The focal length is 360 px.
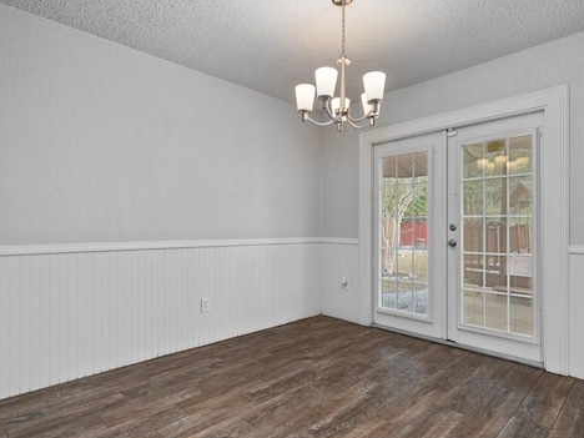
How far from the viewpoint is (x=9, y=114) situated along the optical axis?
2.41 metres

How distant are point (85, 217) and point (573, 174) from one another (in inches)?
139

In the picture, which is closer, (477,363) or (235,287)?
(477,363)

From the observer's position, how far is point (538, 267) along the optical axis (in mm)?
2687

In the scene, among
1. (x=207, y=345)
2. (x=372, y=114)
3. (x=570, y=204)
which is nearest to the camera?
(x=372, y=114)

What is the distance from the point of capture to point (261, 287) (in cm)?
374

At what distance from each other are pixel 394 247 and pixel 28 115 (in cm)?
316

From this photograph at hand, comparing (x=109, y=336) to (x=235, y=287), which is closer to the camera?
(x=109, y=336)

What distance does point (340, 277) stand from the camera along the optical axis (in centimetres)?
409

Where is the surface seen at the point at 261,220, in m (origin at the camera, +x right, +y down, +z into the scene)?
(-0.31, 0.02, 3.79)

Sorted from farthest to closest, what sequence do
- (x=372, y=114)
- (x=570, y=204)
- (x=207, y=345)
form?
(x=207, y=345) > (x=570, y=204) > (x=372, y=114)

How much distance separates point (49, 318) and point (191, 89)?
6.93 feet

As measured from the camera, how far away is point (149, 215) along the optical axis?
2994 mm

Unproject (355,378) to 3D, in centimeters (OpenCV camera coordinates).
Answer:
(44, 112, 248)

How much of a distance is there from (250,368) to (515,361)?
6.83 feet

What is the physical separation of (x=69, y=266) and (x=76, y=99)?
1178 millimetres

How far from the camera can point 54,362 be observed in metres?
2.49

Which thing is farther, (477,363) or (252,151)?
(252,151)

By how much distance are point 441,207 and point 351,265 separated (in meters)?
1.17

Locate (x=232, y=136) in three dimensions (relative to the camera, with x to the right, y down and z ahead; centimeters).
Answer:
(-56, -79, 357)

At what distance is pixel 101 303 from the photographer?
2.72 metres

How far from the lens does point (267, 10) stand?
2372 millimetres

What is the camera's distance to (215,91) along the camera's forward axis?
344 cm
